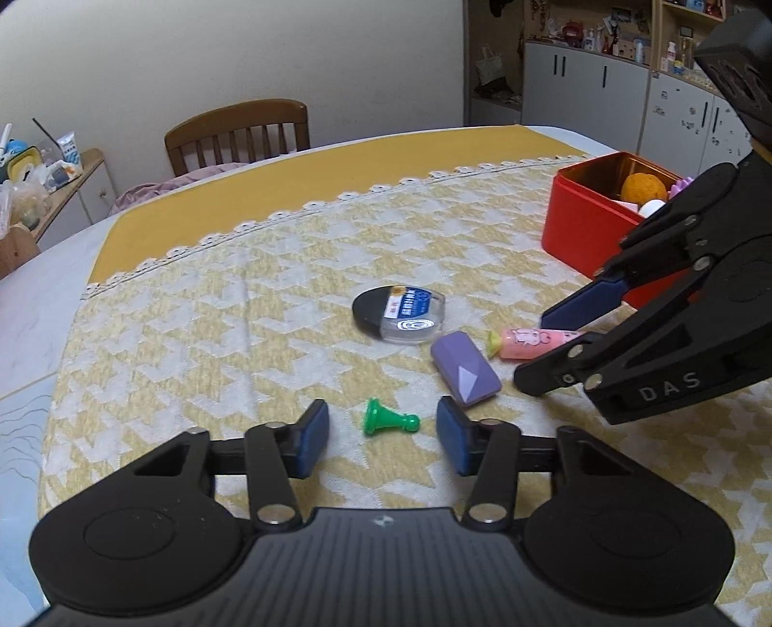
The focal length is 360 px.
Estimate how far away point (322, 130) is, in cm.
106.3
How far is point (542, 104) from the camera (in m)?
2.04
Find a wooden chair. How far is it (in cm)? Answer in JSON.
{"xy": [237, 132], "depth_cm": 89.9}
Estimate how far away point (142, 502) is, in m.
0.05
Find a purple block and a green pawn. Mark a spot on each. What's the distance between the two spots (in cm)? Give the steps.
Purple block: pixel (464, 375), depth ≈ 16.8 cm
Green pawn: pixel (388, 421), depth ≈ 15.9 cm
Difference across the image ≈ 4.1 cm
Depth difference = 16.8 − 15.9 = 0.9 cm
Straight-line distance = √(difference across the image² + depth difference²) = √(4.1² + 0.9²) = 4.2 cm
